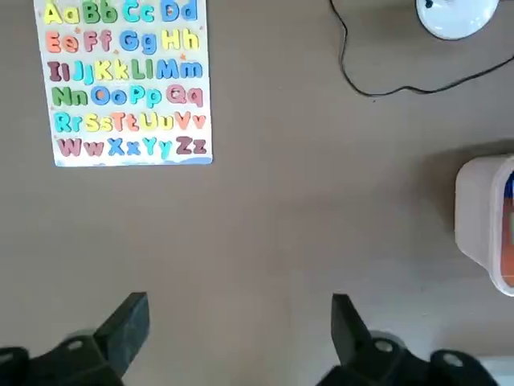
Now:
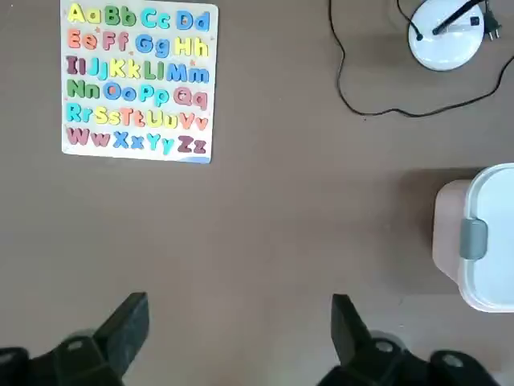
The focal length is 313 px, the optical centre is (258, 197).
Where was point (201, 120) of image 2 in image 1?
[198, 118]
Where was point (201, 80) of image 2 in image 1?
[194, 74]
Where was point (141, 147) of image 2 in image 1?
[138, 153]
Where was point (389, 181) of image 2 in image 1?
[404, 165]
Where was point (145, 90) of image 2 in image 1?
[136, 91]
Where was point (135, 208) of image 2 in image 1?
[138, 217]
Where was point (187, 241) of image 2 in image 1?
[196, 247]
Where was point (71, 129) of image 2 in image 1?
[62, 141]
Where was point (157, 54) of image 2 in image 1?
[144, 50]
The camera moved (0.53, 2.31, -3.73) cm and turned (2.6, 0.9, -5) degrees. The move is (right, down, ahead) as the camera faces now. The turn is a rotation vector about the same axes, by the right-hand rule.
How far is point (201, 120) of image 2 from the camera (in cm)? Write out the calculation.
Match in image 1: (198, 118)
Lens distortion: small
Without the rotation = (198, 118) rotated by (-2.6, -0.9, 5) degrees = (200, 128)
Parallax in y = 128 − 120 = 8 px, too small to triangulate
Depth by eye ≈ 61.9 cm
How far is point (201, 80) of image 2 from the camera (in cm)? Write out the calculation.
Match in image 1: (194, 74)
Lens distortion: small
Without the rotation = (194, 74) rotated by (-2.6, -0.9, 5) degrees = (200, 85)
Parallax in y = 85 − 80 = 5 px, too small to triangulate
Depth by eye ≈ 60.8 cm
